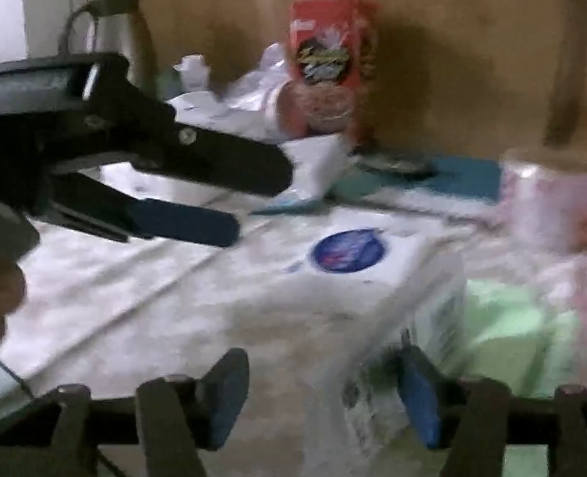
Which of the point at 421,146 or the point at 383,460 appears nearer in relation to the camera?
the point at 383,460

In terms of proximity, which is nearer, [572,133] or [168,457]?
[168,457]

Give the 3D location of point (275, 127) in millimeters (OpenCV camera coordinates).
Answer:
(-23, -139, 584)

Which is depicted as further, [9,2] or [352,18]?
[9,2]

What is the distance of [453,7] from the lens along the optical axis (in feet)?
1.649

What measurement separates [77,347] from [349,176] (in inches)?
10.46

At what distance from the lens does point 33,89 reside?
4.80 inches

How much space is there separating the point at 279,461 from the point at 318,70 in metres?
0.451

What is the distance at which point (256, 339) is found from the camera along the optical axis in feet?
0.741

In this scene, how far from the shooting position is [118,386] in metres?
0.200

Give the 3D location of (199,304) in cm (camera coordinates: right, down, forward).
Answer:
(-5.3, 3.6, 26.0)

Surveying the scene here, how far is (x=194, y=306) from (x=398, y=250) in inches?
4.79

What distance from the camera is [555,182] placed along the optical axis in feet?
0.857

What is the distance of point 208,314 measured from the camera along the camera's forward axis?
24.9cm

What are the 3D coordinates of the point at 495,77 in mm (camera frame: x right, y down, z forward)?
(242, -196, 511)

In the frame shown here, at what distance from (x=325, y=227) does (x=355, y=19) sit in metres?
0.280

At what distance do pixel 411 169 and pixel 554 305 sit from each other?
24.2cm

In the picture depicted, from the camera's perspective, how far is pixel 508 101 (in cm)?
51.3

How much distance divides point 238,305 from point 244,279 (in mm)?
29

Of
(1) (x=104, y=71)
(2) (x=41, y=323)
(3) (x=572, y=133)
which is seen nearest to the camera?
(1) (x=104, y=71)

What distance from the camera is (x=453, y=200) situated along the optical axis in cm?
36.8

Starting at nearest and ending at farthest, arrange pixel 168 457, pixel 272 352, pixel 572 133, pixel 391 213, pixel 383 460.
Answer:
pixel 168 457
pixel 383 460
pixel 272 352
pixel 391 213
pixel 572 133

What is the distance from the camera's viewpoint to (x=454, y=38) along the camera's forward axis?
20.42 inches
